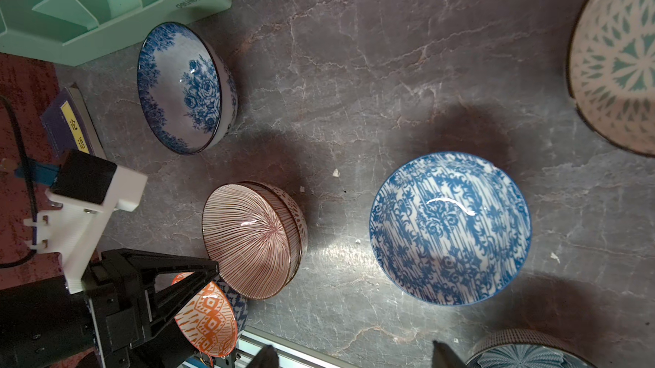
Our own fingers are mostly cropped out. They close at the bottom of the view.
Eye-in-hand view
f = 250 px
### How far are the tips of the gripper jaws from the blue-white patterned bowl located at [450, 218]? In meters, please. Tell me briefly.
approx 0.177m

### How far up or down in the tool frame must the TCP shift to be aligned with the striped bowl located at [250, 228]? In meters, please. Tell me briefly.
Shift 0.055m down.

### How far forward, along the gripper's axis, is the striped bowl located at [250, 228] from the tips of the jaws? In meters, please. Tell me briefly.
Around 0.195m to go.

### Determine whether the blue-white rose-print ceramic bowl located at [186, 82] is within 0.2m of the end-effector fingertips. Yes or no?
No.

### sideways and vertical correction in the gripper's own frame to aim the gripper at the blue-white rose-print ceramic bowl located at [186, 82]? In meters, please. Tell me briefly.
The gripper should go 0.198m left and 0.090m up.

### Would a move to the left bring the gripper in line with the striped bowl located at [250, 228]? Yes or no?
Yes.

